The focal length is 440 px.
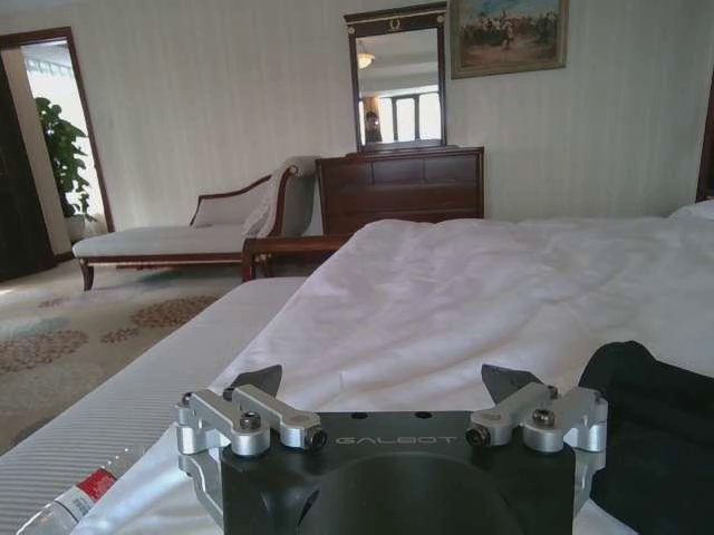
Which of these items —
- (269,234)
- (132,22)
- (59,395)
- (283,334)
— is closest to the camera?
(283,334)

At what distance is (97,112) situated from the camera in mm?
3748

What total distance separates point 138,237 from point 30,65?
7.048 feet

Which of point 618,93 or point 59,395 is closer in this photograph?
point 59,395

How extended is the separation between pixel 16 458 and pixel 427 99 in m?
3.212

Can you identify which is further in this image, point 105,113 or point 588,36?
point 105,113

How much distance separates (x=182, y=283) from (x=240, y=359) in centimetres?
308.2

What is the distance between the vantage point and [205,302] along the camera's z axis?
9.521 ft

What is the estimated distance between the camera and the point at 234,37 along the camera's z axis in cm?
341.0

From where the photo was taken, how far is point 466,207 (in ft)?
9.903

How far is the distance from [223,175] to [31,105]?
2079mm

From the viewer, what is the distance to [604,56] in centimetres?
305.5

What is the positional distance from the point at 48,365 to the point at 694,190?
4219 mm

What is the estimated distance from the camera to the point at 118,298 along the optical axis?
10.216 ft

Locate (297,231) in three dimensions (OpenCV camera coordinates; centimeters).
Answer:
(-45.7, -31.5, 327.6)

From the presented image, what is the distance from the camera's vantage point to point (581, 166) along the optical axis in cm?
326.4

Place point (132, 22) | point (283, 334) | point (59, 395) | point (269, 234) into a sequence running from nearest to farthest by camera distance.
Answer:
point (283, 334)
point (59, 395)
point (269, 234)
point (132, 22)

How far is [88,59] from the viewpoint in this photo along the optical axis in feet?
11.949

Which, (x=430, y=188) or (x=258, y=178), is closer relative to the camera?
(x=430, y=188)

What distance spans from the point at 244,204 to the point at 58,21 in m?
2.153

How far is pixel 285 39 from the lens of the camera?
3357mm

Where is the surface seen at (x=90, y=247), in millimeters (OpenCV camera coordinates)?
(-2001, -192, 3264)

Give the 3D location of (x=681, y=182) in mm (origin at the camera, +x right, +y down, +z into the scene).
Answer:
(2353, -668, 3183)
